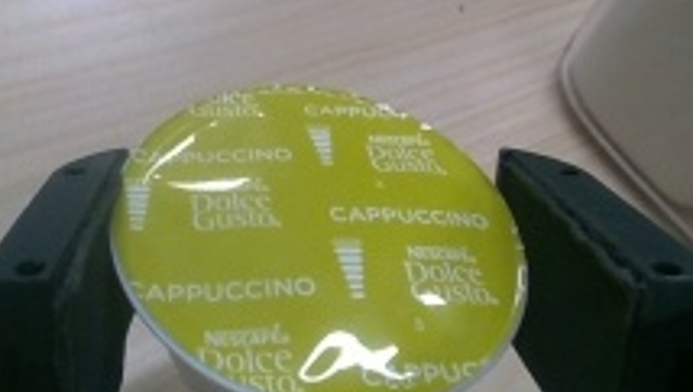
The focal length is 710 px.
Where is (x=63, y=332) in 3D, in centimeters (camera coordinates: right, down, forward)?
(-2.8, 1.3, 6.6)

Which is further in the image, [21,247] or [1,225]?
[1,225]

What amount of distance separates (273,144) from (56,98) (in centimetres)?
10.3

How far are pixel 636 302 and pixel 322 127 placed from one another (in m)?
0.043

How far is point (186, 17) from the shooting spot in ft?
0.658

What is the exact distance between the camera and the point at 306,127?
95mm

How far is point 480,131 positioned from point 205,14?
0.087m

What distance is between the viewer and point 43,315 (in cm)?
6.5

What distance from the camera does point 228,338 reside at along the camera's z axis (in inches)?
2.89

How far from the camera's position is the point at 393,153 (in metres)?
0.094

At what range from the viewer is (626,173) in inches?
8.56

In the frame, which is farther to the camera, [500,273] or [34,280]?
[500,273]

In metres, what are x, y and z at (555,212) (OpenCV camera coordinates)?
(0.024, 0.002, 0.088)

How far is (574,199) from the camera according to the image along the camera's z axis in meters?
0.088

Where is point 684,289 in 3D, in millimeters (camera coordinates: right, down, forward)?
(32, 9, 72)

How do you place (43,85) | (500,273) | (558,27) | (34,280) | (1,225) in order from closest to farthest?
(34,280), (500,273), (1,225), (43,85), (558,27)

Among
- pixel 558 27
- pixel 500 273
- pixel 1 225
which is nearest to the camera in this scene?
pixel 500 273

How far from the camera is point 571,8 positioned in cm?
26.0

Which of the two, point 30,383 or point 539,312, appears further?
point 539,312

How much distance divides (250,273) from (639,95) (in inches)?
6.21

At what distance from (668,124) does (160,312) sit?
16.7cm

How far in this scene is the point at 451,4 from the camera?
0.790 ft
